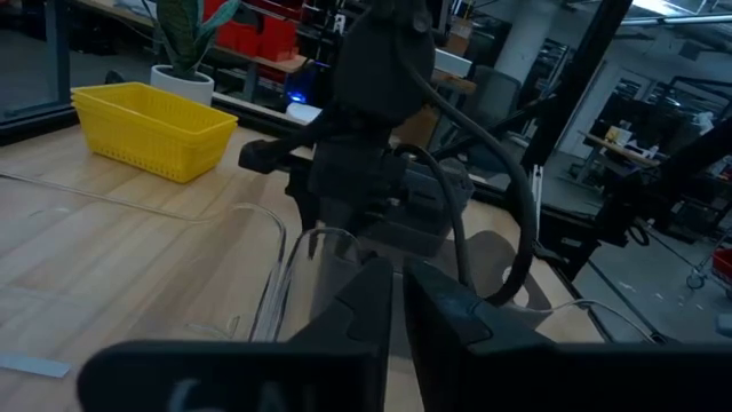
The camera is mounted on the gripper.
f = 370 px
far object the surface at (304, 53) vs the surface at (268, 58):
the surface at (304, 53)
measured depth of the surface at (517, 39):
4.2 m
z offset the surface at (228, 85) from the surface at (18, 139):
2.5 m
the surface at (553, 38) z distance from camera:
4.1 m
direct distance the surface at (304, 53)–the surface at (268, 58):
0.7 m
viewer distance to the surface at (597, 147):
4.1 m
